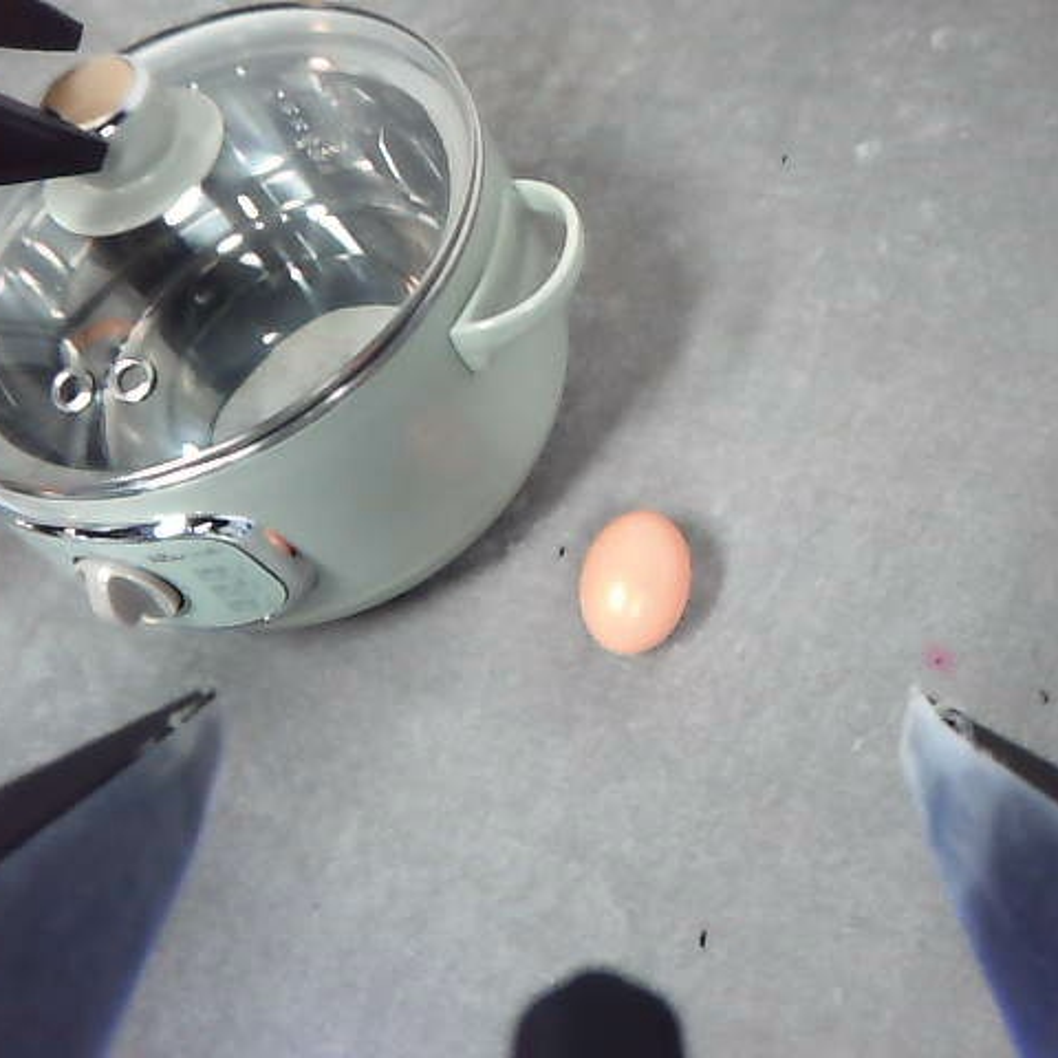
### Which is narrower in reality: the pot at <380, 477> or the egg?
A. the egg B. the pot
A.

### The lid is the goal: which vertical direction on screen gets the pot at <380, 477> there?
A. up B. down
A.

### Someone wants to drag the egg to the lid. Do they drag it right or left in the picture?
A. right B. left
B.

### Which direction, right or left, gets the lid over to the pot at <380, 477>?
A. left B. right
B.

